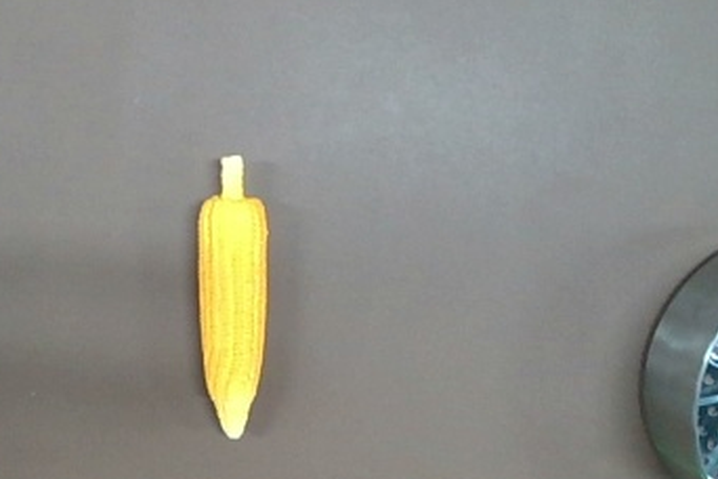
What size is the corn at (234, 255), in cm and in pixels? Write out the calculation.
Physical size ≈ 20.9 cm
Endpoints: (234, 156), (234, 438)
Apparent size = 438 - 156 = 282 px
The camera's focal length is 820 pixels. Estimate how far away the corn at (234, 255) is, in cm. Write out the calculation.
Depth = focal length * physical size / apparent size = 820 * 20.9 / 282 = 60.8 cm
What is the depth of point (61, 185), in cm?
62.0
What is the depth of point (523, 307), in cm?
61.5
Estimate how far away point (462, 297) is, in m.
0.62
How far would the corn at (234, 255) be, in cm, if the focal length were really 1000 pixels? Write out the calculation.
Depth = focal length * physical size / apparent size = 1000 * 20.9 / 282 = 74.1 cm
